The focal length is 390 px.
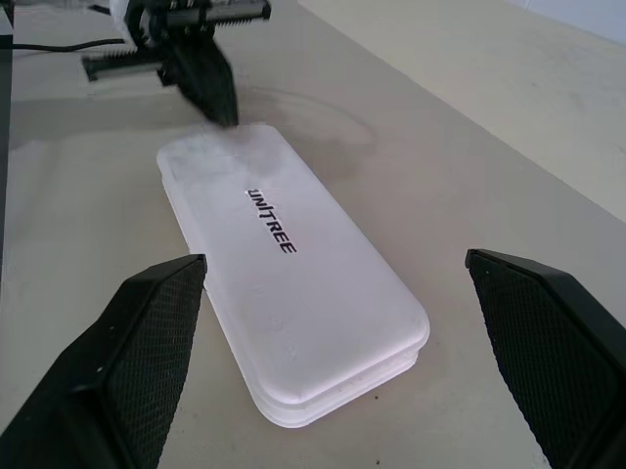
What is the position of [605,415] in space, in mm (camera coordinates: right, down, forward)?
(45, 28, 58)

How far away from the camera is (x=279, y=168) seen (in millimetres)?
258

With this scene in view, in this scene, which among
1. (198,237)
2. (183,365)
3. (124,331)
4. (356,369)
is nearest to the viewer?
(124,331)

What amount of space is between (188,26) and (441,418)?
0.26 m

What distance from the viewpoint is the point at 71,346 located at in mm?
62

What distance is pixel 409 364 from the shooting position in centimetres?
18.0

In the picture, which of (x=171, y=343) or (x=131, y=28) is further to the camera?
(x=131, y=28)

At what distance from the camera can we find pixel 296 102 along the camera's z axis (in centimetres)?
37.8

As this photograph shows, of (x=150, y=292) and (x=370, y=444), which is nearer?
(x=150, y=292)

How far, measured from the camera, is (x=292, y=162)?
0.864 ft

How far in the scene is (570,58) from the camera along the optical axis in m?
0.52

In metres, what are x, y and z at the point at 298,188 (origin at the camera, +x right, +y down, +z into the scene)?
(-0.006, -0.029, 0.245)

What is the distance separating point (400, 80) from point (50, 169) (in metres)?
0.35

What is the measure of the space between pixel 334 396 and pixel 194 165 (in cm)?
17.1

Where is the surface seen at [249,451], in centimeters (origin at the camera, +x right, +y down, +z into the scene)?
(-2.4, 9.0, 15.8)

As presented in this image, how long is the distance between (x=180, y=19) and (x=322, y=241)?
0.538 feet

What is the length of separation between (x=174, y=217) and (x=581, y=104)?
0.44 m

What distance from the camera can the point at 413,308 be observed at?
181mm

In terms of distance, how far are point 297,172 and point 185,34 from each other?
11.3cm

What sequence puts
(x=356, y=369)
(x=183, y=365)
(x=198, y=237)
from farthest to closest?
(x=198, y=237), (x=356, y=369), (x=183, y=365)

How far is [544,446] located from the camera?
7.0 centimetres

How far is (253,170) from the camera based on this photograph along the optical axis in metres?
0.26

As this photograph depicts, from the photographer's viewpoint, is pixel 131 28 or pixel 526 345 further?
pixel 131 28
